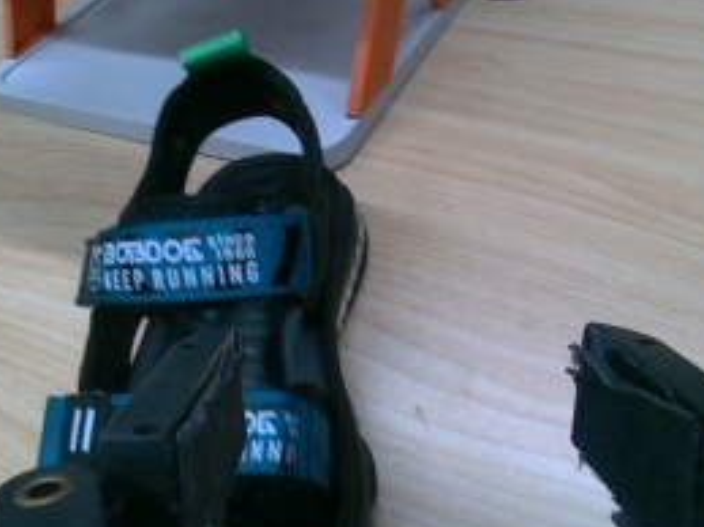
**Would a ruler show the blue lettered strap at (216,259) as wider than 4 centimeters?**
no

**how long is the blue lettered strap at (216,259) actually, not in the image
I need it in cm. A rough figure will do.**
6

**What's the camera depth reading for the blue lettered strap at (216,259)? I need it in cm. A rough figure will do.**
14

